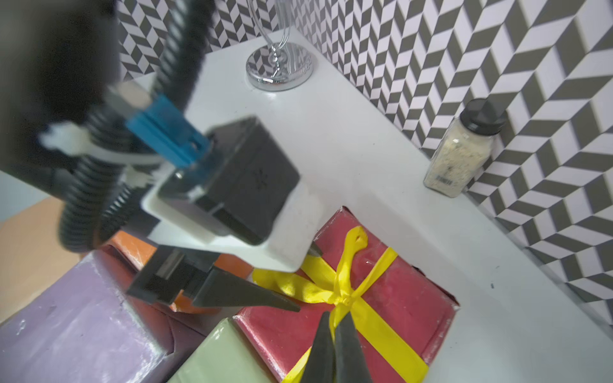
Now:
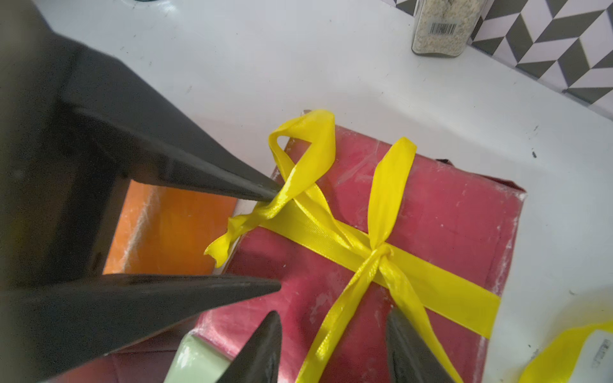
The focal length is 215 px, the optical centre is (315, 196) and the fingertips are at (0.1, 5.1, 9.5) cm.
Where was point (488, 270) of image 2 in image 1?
[425, 346]
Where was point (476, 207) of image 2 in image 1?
[423, 303]
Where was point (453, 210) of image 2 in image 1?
[413, 300]
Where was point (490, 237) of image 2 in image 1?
[431, 325]
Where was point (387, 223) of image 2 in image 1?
[366, 287]
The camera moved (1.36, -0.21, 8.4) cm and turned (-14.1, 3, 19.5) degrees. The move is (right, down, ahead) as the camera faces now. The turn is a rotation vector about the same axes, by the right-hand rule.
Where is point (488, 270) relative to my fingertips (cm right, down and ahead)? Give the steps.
Match in image 1: (425, 346)
Lens distortion: small
With the camera's turn undone = (425, 346) rotated by (14.1, -3, -19.5) degrees = (430, 240)
Disparity in x = 430 − 488 = -58 px
Pixels from centre = 430 − 315 = 115 px
Depth = (focal length × move right − pixels from centre × move ahead) / disparity = (215 × 1.36 − 115 × 8.4) / (-58) = (292.4 − 966) / (-58) = -673.6 / (-58) = 11.6 cm
Right of the camera ≈ 9.3 cm
Down from the camera ≈ 3.7 cm
Offset = (right, down, depth) − fingertips = (9.3, 3.7, 11.6) − (0.1, 5.1, 9.5) = (9.2, -1.4, 2.1) cm
Between the fingers? no
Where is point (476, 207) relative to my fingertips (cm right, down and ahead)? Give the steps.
Match in image 1: (423, 303)
Lens distortion: small
With the camera's turn undone = (423, 303) rotated by (14.1, -3, -19.5) degrees = (421, 207)
Disparity in x = 421 − 476 = -55 px
Pixels from centre = 421 − 315 = 106 px
Depth = (focal length × move right − pixels from centre × move ahead) / disparity = (215 × 1.36 − 106 × 8.4) / (-55) = (292.4 − 890.4) / (-55) = -598 / (-55) = 10.9 cm
Right of the camera = (x − centre x) × depth / focal length = (476 − 315) × 10.9 / 215 = 8.2 cm
Down from the camera = (y − centre y) × depth / focal length = (207 − 196) × 10.9 / 215 = 0.6 cm
Offset = (right, down, depth) − fingertips = (8.2, 0.6, 10.9) − (0.1, 5.1, 9.5) = (8.1, -4.5, 1.4) cm
Between the fingers? no
